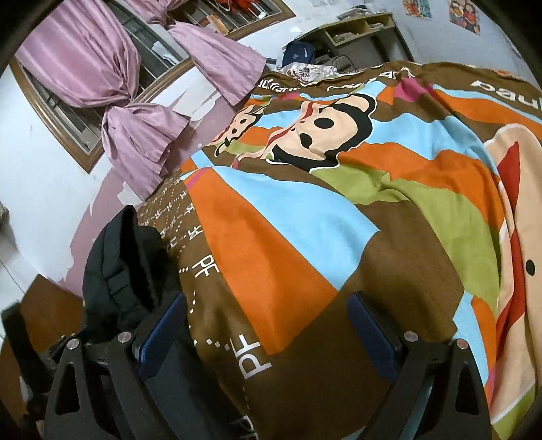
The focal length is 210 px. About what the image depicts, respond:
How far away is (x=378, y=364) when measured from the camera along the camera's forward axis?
6.9 centimetres

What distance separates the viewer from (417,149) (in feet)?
0.712

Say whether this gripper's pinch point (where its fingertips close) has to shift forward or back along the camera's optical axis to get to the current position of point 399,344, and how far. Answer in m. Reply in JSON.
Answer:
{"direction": "back", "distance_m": 0.065}

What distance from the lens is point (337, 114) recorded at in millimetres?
360

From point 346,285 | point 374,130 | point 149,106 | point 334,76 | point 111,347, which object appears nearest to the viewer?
point 111,347

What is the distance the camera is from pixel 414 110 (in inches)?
9.64

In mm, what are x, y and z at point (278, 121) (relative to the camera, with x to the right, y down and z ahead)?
(27, -352, 583)

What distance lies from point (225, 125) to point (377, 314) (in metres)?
1.182

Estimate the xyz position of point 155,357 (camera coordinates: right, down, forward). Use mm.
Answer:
(-49, 53, 68)

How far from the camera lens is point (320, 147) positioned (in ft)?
1.109

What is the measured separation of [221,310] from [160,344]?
8.4 cm

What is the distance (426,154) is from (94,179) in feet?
4.451

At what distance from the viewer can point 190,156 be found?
1031 mm

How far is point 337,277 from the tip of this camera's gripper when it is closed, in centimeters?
4.7

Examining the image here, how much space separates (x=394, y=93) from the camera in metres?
0.306

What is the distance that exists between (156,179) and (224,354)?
1.050 m

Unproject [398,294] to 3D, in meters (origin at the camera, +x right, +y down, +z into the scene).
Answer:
(0.078, 0.036, 0.105)

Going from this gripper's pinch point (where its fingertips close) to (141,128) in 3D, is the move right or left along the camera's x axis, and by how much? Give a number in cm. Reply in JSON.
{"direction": "left", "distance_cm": 63.9}

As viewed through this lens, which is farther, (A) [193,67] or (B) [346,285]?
(A) [193,67]

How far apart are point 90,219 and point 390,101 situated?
144.9 centimetres

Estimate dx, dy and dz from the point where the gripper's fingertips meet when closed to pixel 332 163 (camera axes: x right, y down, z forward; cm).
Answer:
(9.7, -14.6, 17.3)

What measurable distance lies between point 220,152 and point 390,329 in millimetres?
852

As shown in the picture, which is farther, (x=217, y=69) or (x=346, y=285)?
(x=217, y=69)

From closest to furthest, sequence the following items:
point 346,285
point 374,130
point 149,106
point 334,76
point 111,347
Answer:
1. point 111,347
2. point 346,285
3. point 374,130
4. point 334,76
5. point 149,106

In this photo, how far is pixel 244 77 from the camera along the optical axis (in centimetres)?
86.6

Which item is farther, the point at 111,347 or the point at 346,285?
the point at 346,285

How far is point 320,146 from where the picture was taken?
1.112ft
